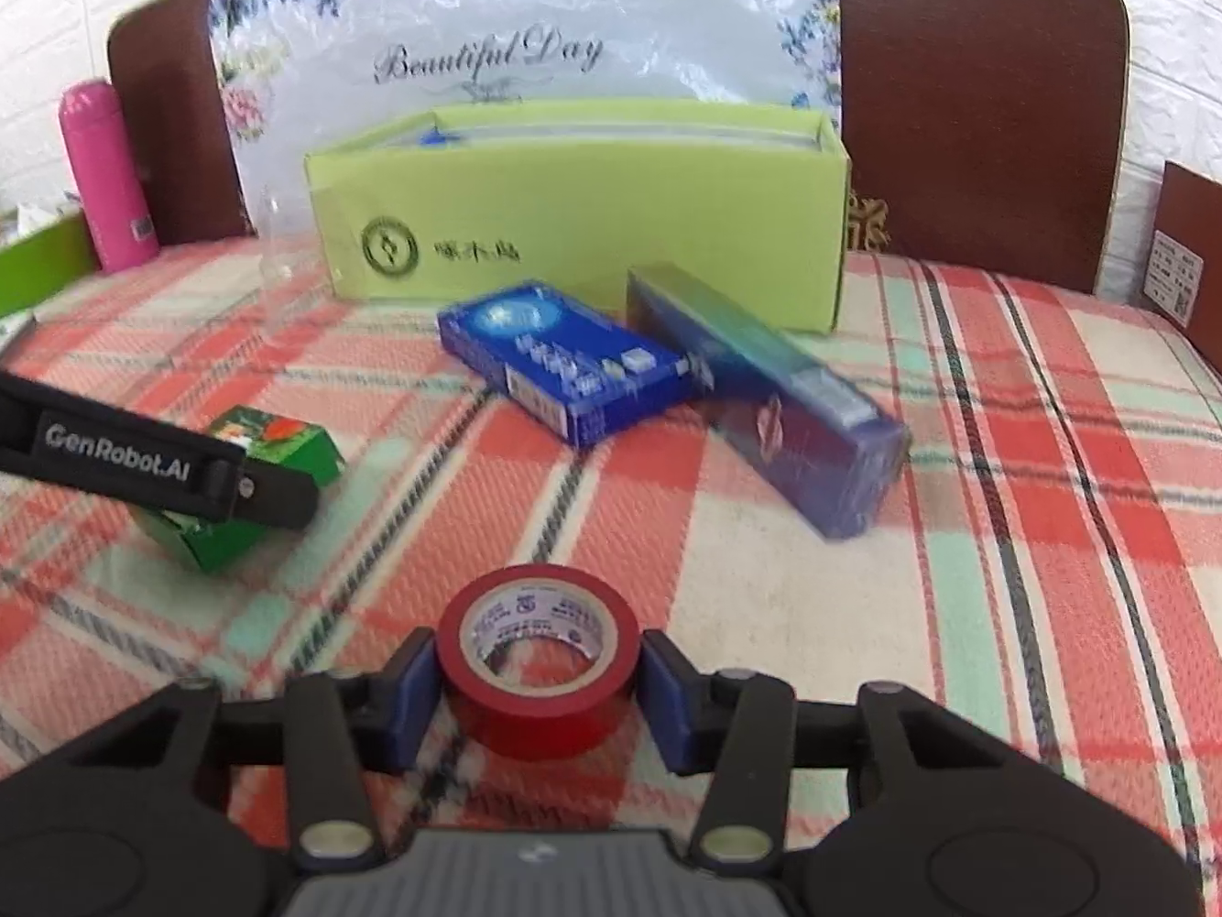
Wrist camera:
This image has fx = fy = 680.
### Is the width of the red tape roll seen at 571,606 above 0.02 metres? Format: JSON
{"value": true}

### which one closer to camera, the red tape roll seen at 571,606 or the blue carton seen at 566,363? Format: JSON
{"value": "red tape roll"}

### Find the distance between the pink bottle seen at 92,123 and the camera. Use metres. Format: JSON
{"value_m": 0.459}

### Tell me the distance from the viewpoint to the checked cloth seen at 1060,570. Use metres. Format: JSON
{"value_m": 0.177}

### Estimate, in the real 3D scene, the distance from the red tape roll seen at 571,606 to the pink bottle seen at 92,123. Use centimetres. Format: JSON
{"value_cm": 62.3}

